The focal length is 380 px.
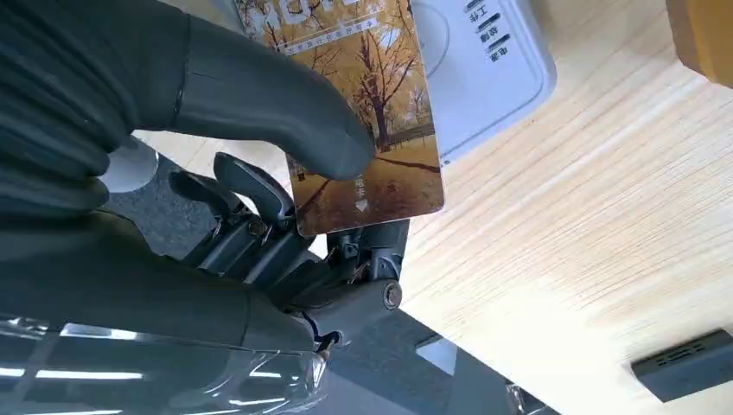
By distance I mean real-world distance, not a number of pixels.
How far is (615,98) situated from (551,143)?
0.031 metres

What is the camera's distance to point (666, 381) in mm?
292

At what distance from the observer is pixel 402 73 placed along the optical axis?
0.114 metres

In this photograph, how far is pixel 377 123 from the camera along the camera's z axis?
0.387 feet

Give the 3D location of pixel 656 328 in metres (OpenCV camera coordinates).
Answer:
(0.217, 0.089, 0.277)

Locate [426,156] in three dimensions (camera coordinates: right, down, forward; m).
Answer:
(0.019, -0.017, 0.118)

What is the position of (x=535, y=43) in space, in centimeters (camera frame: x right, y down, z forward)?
(5.9, -5.8, 13.0)

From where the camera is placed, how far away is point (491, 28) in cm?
12.7

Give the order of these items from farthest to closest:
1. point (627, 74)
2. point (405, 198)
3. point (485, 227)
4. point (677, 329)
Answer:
point (677, 329) > point (485, 227) > point (627, 74) > point (405, 198)

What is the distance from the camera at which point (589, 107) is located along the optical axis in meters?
0.168

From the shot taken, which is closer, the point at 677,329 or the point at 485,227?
the point at 485,227

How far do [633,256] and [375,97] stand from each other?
0.207 metres

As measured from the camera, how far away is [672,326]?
275 mm

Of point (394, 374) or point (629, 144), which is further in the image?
point (394, 374)

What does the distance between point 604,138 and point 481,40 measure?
9.1cm

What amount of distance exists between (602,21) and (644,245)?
14.3 centimetres

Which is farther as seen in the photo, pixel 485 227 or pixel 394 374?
pixel 394 374

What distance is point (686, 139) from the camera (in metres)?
0.179

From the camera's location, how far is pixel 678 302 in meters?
0.258

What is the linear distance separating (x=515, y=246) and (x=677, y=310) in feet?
0.492

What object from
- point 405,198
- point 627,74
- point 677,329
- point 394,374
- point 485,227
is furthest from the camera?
point 394,374

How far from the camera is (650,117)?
6.74 inches

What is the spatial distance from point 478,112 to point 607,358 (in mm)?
269
